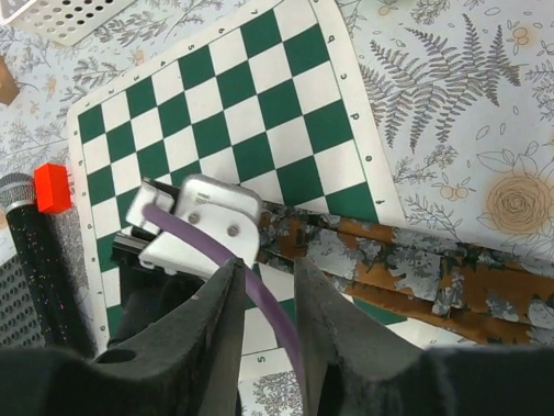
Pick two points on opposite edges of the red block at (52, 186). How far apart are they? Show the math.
Physical size ~ 5.6 cm
Opposite edges: (50, 163), (55, 213)
Apparent size = sqrt((55 - 50)**2 + (213 - 163)**2) = 50 px
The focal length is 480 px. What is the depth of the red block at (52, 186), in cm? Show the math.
Depth = focal length * physical size / apparent size = 480 * 5.6 / 50 = 53.8 cm
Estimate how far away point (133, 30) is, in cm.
51.9
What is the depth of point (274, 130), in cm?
42.3
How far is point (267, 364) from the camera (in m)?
0.401
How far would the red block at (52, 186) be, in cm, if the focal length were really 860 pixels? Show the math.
Depth = focal length * physical size / apparent size = 860 * 5.6 / 50 = 96.3 cm
